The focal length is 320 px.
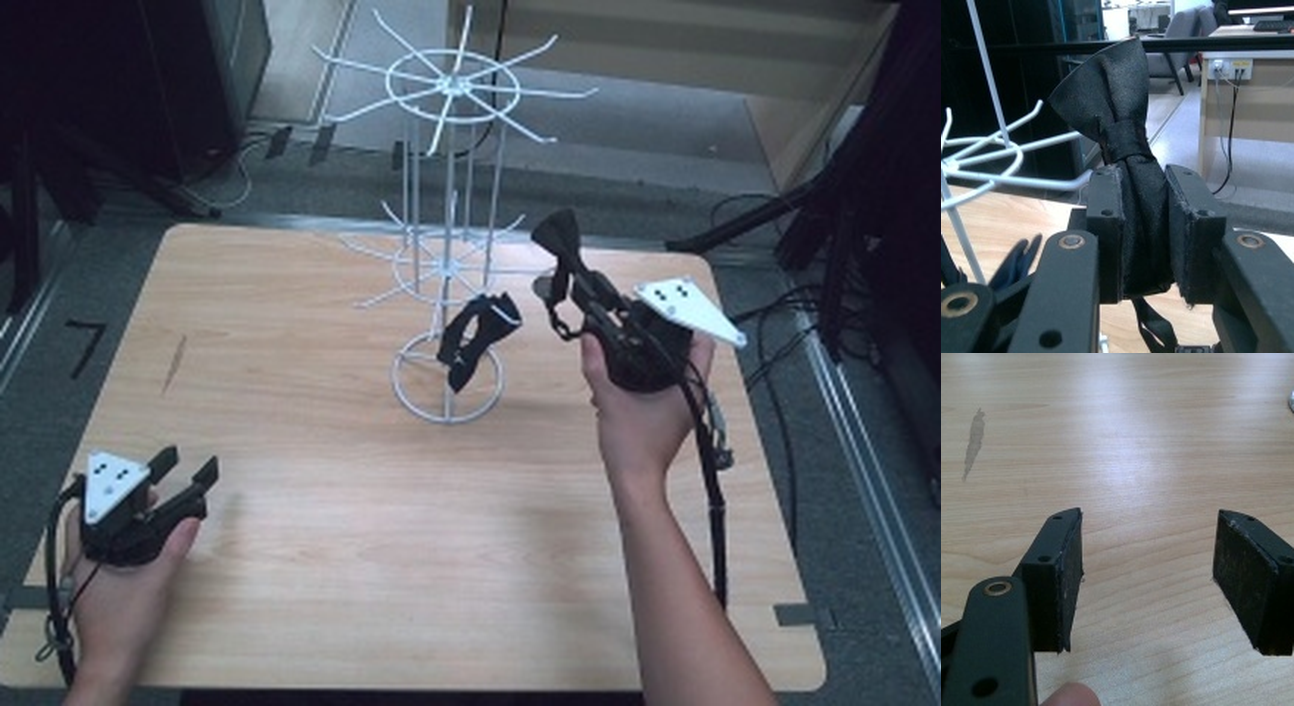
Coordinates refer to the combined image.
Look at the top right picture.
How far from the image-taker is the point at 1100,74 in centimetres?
13.0

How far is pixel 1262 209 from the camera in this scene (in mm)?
1542

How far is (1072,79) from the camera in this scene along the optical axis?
0.437 ft

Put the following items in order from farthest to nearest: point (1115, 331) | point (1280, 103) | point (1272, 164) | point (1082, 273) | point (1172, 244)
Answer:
1. point (1272, 164)
2. point (1280, 103)
3. point (1115, 331)
4. point (1172, 244)
5. point (1082, 273)

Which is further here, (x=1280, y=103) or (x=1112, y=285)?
(x=1280, y=103)

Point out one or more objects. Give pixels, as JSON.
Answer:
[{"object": "black bow tie", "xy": [1129, 111]}]

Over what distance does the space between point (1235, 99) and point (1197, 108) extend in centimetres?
154.0

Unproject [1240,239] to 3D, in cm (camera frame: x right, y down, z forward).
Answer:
(2.8, 1.4, 7.3)

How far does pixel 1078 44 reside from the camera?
43.58 inches

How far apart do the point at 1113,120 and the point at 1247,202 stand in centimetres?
162.3

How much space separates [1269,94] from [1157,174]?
1368mm

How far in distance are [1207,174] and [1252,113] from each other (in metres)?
0.47

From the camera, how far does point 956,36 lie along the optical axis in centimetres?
125.2

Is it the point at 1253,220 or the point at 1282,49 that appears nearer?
the point at 1282,49

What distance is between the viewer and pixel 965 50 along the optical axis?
4.137ft

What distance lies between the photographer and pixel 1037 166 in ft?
5.28

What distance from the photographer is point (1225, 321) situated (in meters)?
0.07

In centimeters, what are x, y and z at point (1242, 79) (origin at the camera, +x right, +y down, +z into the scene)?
(50.4, -39.1, 129.2)
